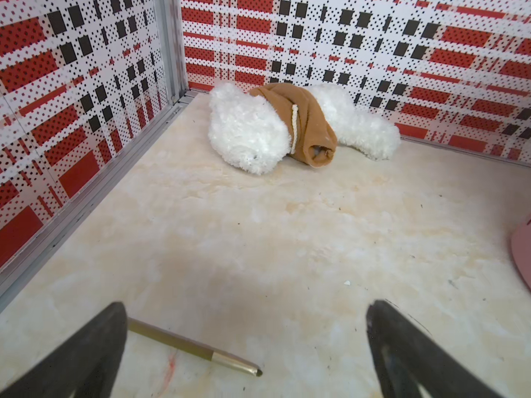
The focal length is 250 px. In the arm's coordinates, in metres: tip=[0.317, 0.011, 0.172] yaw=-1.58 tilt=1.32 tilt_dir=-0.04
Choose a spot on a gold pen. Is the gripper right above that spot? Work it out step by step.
Gold pen: pixel (194, 348)
Spot straight below the gripper: below the image
Error right in the image ≈ -0.033 m
Error up in the image ≈ 0.033 m
Image right, in the arm's axes = (cos(yaw), sin(yaw)) = (cos(-1.58), sin(-1.58)) = (-0.009, -1.000)
Image up, in the arm's axes = (-sin(yaw), cos(yaw)) = (1.000, -0.009)
Move = error right · image right + error up · image up = -0.033 · (-0.009, -1.000) + 0.033 · (1.000, -0.009) = (0.033, 0.033) m
Goal = tip + move = (0.317, 0.011) + (0.033, 0.033) = (0.350, 0.044) m
Distance to move = √(0.033² + 0.033²) = 0.047 m
Lined up (within 0.02 m)? 0.047 ≥ 0.02, so no
